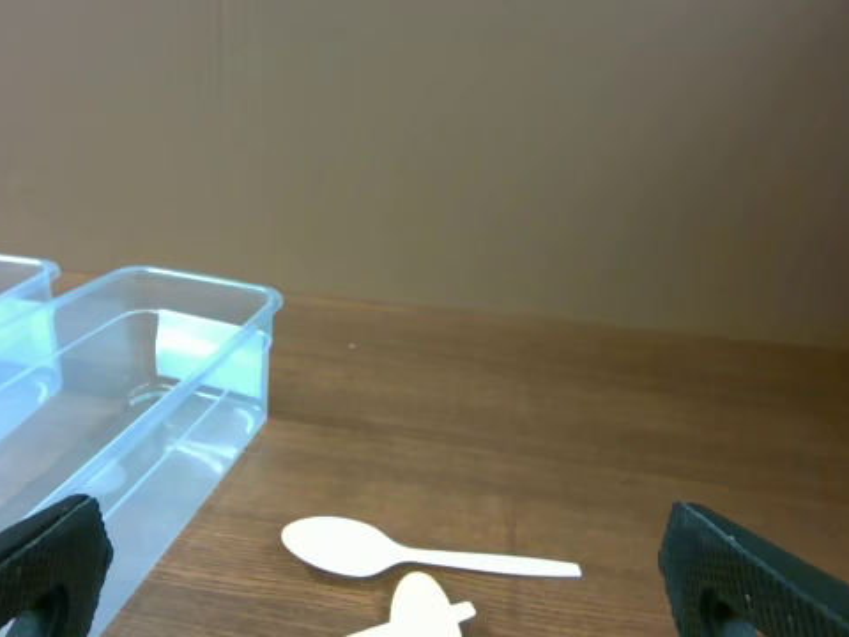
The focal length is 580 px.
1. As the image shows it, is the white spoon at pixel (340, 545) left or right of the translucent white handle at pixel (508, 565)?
Left.
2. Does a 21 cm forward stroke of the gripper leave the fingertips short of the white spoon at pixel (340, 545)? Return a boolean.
False
